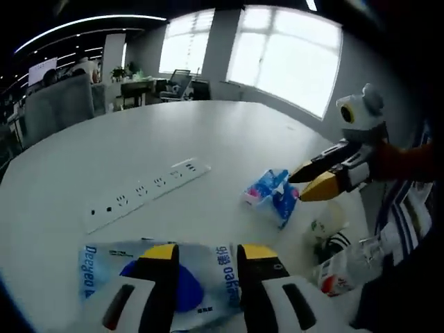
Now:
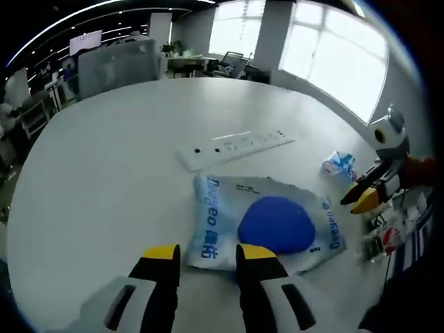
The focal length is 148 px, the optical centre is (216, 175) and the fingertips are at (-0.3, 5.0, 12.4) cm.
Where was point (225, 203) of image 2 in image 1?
[101, 270]
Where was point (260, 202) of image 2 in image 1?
[130, 265]
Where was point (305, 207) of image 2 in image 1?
[191, 266]
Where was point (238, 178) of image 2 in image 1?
[112, 243]
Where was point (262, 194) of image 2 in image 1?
[135, 257]
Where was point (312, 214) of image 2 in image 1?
[200, 272]
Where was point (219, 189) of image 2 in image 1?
[96, 255]
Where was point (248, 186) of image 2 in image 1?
[120, 251]
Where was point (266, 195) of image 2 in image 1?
[138, 257]
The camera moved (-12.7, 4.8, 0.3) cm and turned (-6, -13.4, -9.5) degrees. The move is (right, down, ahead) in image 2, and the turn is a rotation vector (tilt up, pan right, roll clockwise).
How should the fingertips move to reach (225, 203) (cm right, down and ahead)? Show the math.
Same point in image 1: (101, 270)
Lens distortion: too large to triangulate
Estimated depth ≈ 15.5 cm
Right of the camera = (x - centre x) · depth / focal length = (225 - 216) · 15.5 / 148 = 0.9 cm
Down from the camera = (y - centre y) · depth / focal length = (203 - 175) · 15.5 / 148 = 2.9 cm
From the fingertips = (right, down, depth) - fingertips = (0.9, 2.9, 15.5) - (-0.3, 5.0, 12.4) = (1.2, -2.1, 3.1) cm
If I closed now, would that point be between the fingertips? no
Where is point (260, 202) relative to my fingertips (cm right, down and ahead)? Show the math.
Same point in image 1: (130, 265)
Lens distortion: too large to triangulate
Estimated depth ≈ 16.1 cm
Right of the camera ≈ 5.0 cm
Down from the camera ≈ 3.1 cm
From the fingertips = (right, down, depth) - fingertips = (5.0, 3.1, 16.1) - (-0.3, 5.0, 12.4) = (5.3, -1.9, 3.7) cm
If I closed now, would that point be between the fingertips? no
